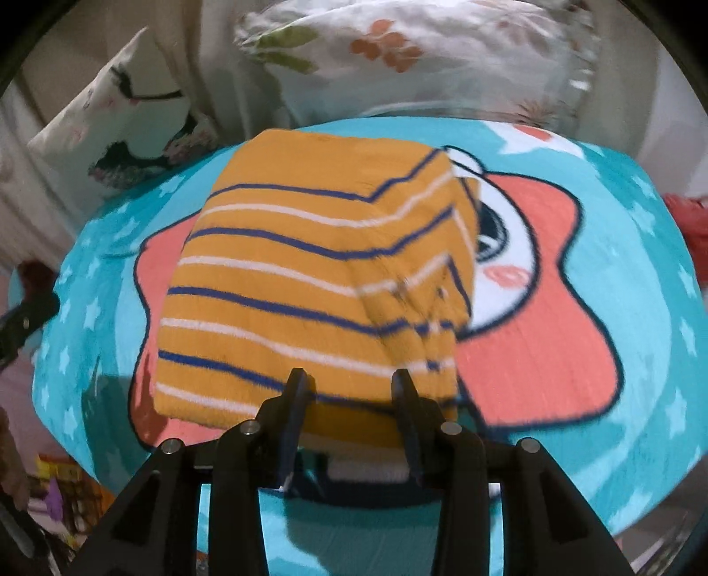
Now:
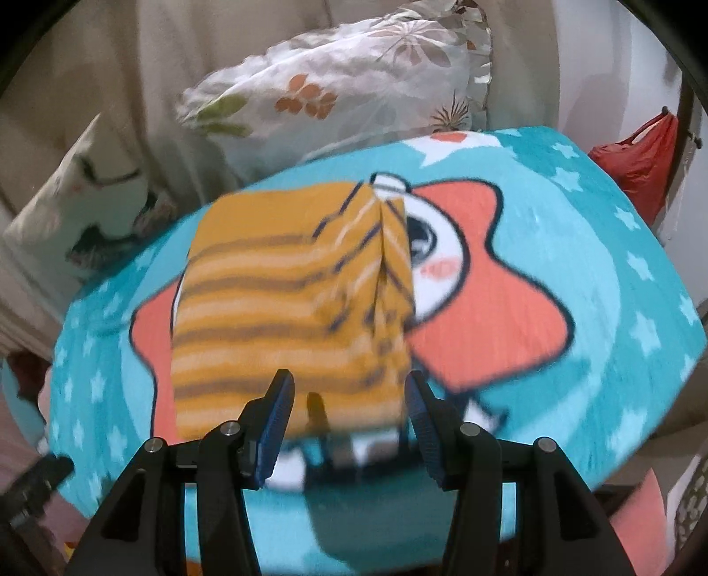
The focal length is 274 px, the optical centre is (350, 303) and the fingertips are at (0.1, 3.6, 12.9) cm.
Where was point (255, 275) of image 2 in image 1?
[289, 231]
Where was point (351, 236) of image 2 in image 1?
[418, 209]
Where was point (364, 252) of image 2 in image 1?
[432, 232]
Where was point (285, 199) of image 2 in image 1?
[342, 147]
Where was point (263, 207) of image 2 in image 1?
[315, 149]
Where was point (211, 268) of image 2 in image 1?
[236, 209]
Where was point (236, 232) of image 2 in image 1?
[275, 170]
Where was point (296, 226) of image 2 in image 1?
[351, 182]
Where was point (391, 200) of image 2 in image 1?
[466, 179]
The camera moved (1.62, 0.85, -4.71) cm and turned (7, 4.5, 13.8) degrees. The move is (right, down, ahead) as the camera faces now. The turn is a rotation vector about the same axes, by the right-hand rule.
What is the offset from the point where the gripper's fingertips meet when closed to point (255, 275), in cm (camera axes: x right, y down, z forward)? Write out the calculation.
Match in image 1: (289, 231)
Lens distortion: small
Corrected for the turn = (289, 231) rotated by (-7, -4.5, -13.8) degrees = (256, 283)
Shift in y = 283 − 275 = 8 px, too small to triangulate
Estimated depth ≈ 21.1 cm
Right of the camera ≈ -7.7 cm
Down from the camera ≈ -2.3 cm
Offset = (right, down, depth) − fingertips = (-7.7, -2.3, 21.1) − (0.1, 3.6, 12.9) = (-7.8, -5.9, 8.2) cm
Between the fingers? no
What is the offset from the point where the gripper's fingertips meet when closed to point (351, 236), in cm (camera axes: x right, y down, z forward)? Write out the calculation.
Match in image 1: (418, 209)
Lens distortion: too large to triangulate
Estimated depth ≈ 21.9 cm
Right of the camera ≈ 0.0 cm
Down from the camera ≈ -5.5 cm
Offset = (right, down, depth) − fingertips = (0.0, -5.5, 21.9) − (0.1, 3.6, 12.9) = (-0.1, -9.1, 9.0) cm
Between the fingers? no
